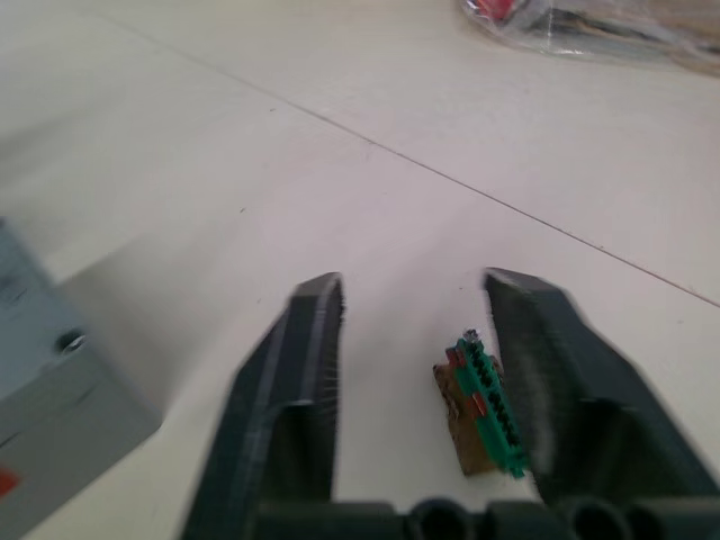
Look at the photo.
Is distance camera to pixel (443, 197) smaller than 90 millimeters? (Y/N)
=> N
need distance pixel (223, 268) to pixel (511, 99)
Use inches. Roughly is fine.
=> 9
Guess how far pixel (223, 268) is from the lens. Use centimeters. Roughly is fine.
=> 19
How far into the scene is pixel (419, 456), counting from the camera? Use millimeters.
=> 131
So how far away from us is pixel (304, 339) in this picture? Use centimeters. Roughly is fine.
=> 7
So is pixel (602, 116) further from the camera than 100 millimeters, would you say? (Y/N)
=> Y
